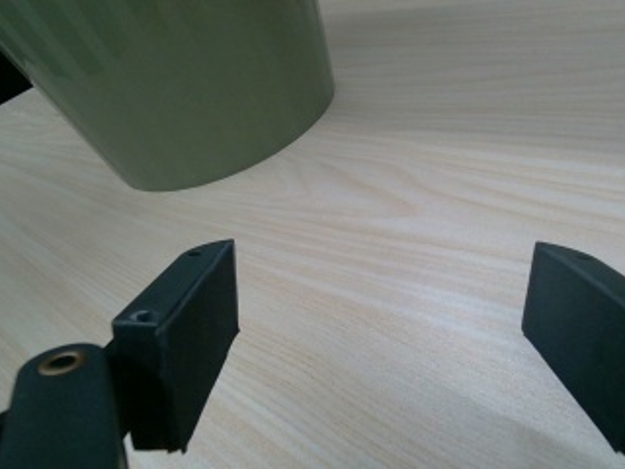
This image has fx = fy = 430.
Between the spot at (297,110) and the green bin at pixel (190,88), the one that lies farther from the camera is the spot at (297,110).
Weighing the spot at (270,163) against the spot at (354,321) for camera distance, the nearer is the spot at (354,321).
Comparing how far the spot at (442,79) and the spot at (333,40) are from the camera, the farther is the spot at (333,40).
The actual distance between the spot at (270,163) and the green bin at pixel (190,88) is close to fifty-eight millimetres.
Along the camera's viewing axis, the spot at (36,213) is two hundred ninety-three millimetres out.
Looking through the camera, the spot at (51,167) is about three hundred forty-seven millimetres away.
